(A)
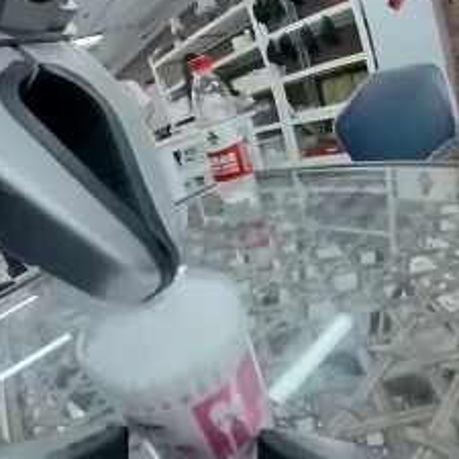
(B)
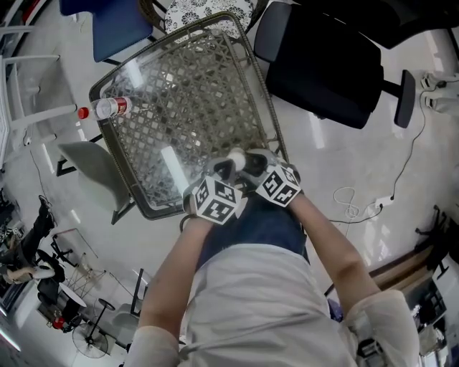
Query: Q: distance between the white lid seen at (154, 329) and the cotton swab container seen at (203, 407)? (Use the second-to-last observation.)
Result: 2.7 centimeters.
